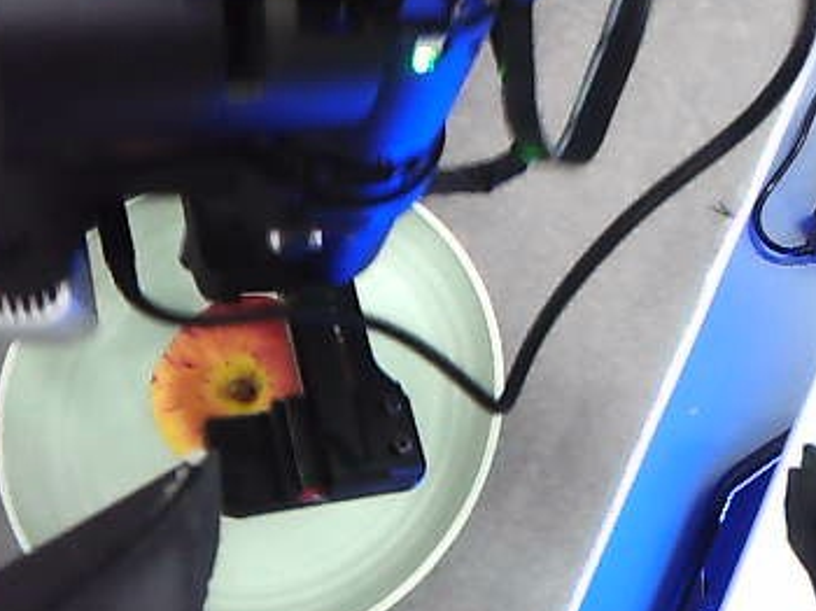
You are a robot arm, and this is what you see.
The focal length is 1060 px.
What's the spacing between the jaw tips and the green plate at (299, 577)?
~29.9 centimeters

